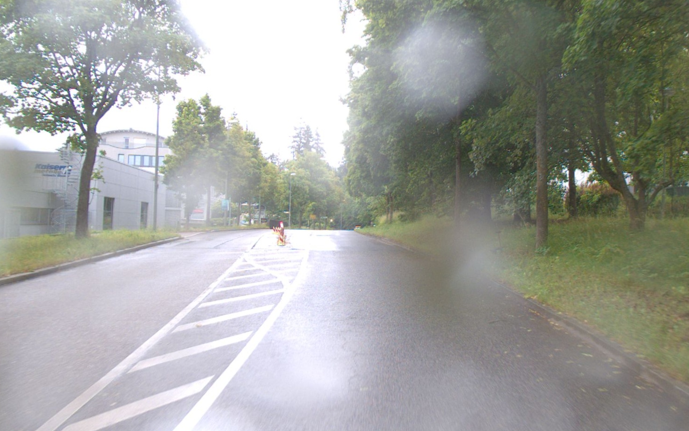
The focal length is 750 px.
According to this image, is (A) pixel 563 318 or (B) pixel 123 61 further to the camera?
(B) pixel 123 61

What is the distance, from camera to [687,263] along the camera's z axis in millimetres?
11040

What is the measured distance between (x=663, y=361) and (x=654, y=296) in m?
3.94

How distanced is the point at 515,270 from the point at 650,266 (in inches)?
111

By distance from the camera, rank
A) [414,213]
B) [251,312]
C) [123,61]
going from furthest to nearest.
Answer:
[414,213]
[123,61]
[251,312]

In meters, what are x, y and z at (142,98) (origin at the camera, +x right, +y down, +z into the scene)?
(-7.27, -4.04, 27.66)

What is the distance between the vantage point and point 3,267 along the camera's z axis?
48.3ft

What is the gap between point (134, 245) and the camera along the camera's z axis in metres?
25.1

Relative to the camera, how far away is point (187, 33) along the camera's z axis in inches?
917

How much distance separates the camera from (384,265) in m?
18.7

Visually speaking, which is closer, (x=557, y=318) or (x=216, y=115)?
(x=557, y=318)

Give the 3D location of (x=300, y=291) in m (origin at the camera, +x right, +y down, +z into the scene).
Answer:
(-0.73, 1.21, 12.73)

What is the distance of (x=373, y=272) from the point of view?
637 inches

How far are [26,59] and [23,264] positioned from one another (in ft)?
27.6

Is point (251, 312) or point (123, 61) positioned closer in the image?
point (251, 312)

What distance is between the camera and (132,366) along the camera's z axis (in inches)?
273

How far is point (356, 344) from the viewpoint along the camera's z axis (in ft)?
26.1

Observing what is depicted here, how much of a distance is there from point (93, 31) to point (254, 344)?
19.8 m

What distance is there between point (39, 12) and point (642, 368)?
69.1 ft

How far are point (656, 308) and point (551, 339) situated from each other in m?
2.07

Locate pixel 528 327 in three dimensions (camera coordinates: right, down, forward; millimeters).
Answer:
(2285, 1328, 9241)

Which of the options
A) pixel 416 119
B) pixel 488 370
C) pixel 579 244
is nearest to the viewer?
pixel 488 370

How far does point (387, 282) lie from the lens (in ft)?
47.2
